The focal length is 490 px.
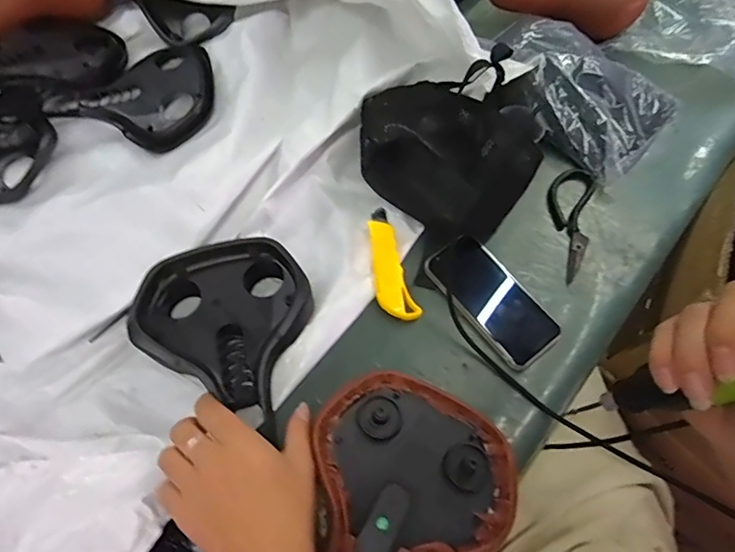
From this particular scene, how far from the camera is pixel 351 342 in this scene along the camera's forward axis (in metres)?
0.546

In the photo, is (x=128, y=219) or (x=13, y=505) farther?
(x=128, y=219)

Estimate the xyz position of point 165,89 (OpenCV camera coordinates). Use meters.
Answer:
(-0.261, -0.241, 0.629)

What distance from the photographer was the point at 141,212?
56.4 centimetres

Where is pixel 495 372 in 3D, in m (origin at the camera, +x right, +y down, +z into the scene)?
(0.141, 0.107, 0.536)

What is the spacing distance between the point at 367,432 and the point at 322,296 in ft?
0.533

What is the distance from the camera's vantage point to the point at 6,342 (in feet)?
1.613

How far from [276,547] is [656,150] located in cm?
67.9

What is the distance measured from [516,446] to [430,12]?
50.9cm

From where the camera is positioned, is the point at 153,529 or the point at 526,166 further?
the point at 526,166

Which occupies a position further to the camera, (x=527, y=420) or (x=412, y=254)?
(x=412, y=254)

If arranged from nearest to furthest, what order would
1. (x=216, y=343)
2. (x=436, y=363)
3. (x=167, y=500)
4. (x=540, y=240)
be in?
(x=167, y=500) → (x=216, y=343) → (x=436, y=363) → (x=540, y=240)

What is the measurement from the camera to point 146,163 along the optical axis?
60.4 centimetres

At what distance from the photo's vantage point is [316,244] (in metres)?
0.589

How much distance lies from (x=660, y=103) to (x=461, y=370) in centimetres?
48.9

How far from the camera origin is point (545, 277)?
0.588m

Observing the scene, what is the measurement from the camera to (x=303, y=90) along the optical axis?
635mm

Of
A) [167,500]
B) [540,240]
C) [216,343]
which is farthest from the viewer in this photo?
[540,240]

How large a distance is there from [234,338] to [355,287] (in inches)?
5.81

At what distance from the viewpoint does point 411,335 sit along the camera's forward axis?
21.88 inches

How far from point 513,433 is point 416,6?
20.27 inches

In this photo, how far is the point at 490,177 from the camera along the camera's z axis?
0.573 m

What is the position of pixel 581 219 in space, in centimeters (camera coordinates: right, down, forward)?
(27.5, -7.2, 62.5)
